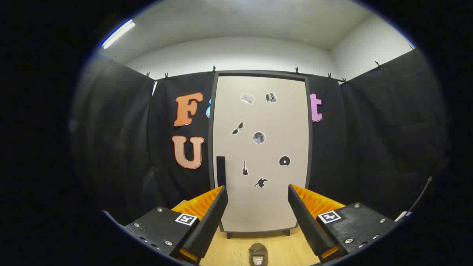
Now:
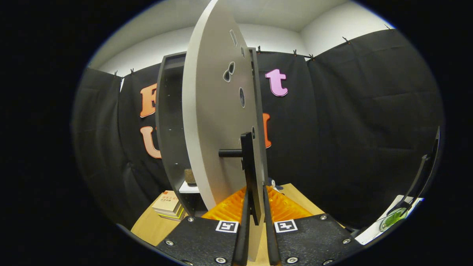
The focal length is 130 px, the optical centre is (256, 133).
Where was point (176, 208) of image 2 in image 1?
hidden
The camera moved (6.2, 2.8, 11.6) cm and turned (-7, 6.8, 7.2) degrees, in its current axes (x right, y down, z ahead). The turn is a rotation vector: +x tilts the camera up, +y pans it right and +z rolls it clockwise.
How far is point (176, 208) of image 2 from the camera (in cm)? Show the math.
Match in image 1: hidden, so can't triangulate
Depth by eye ≈ 49.8 cm
